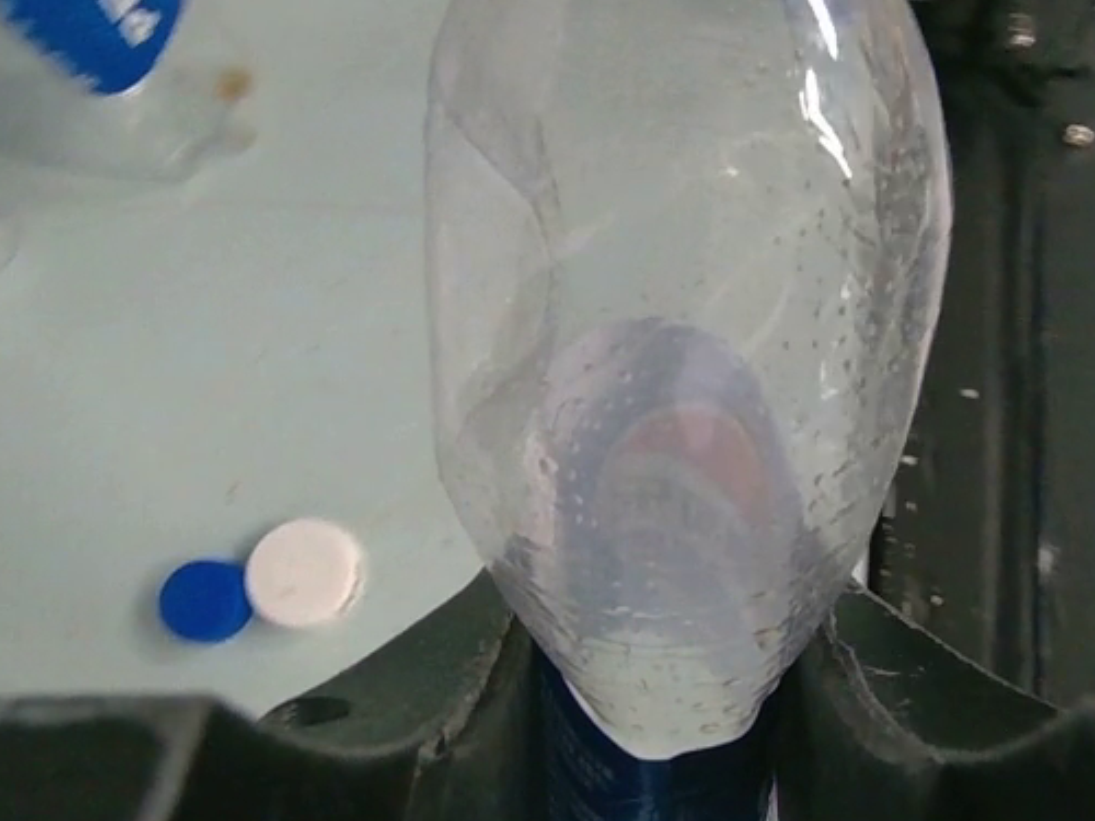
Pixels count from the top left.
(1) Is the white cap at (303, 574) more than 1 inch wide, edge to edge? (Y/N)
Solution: Y.
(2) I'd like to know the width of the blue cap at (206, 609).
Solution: 1.2 inches.
